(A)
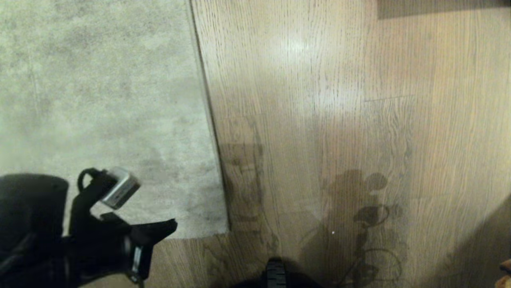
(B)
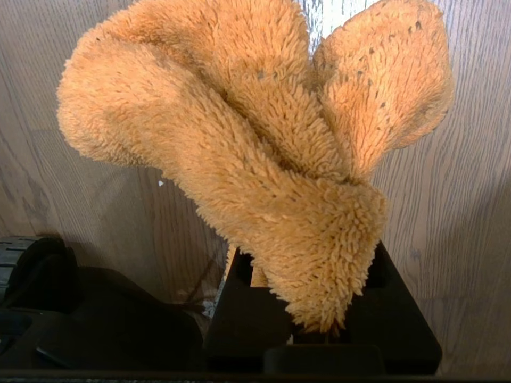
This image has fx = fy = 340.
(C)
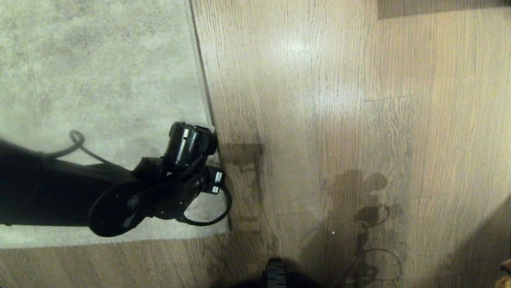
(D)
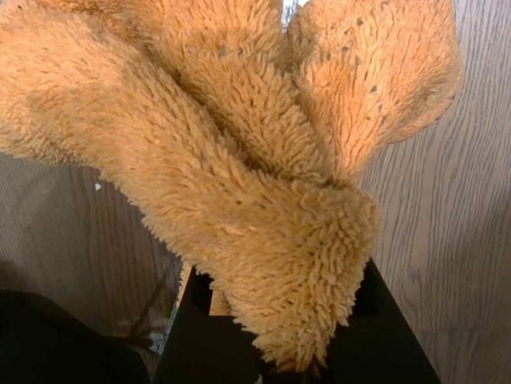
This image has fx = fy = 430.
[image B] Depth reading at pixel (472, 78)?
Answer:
40.8 cm
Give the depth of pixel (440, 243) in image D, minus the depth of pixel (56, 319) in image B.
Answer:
16.3 cm
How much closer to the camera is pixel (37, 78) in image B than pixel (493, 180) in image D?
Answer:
6.4 cm
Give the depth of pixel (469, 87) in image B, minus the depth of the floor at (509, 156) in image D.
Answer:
-6.8 cm
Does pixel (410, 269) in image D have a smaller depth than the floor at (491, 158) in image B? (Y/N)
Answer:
N
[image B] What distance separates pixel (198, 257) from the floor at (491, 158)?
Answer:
44.1 cm
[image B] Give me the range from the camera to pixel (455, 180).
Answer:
46.3 cm
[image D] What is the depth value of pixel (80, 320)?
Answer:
52.6 cm
